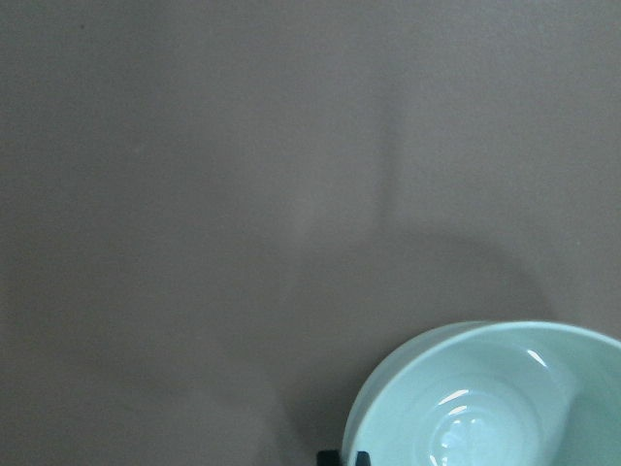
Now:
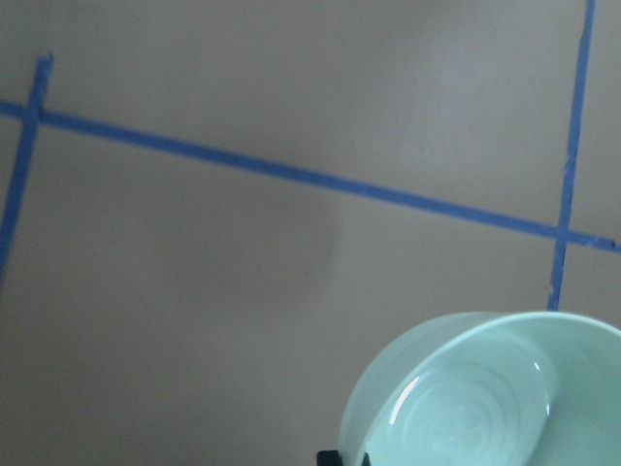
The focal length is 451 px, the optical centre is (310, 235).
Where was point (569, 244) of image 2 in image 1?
out of view
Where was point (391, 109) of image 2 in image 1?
out of view
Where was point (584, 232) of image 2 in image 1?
out of view
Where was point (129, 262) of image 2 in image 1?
out of view
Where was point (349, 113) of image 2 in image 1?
out of view
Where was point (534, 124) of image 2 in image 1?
out of view
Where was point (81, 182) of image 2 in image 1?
out of view
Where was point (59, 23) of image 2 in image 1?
out of view
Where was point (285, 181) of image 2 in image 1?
out of view
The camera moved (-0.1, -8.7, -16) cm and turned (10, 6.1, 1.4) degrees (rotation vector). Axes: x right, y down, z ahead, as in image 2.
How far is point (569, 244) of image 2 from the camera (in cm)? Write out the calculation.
In image 1: out of view, so can't triangulate
Depth: about 36.4 cm
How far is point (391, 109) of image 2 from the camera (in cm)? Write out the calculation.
In image 1: out of view, so can't triangulate
Depth: about 34.5 cm
